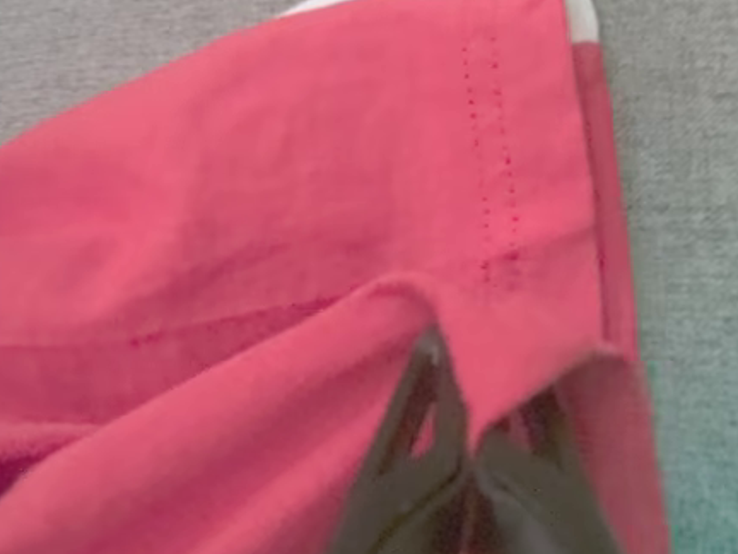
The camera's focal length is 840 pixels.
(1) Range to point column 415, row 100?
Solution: 13.7 centimeters
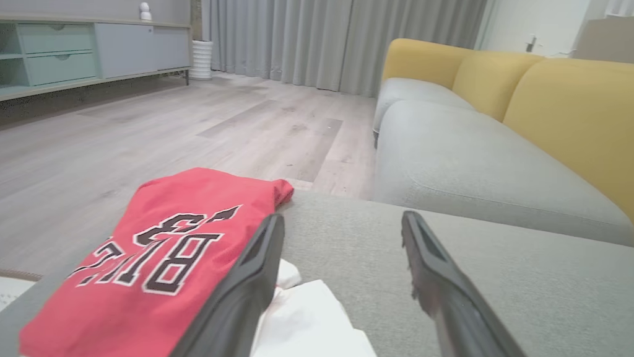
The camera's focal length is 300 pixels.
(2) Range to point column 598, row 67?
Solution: 97.5 centimeters
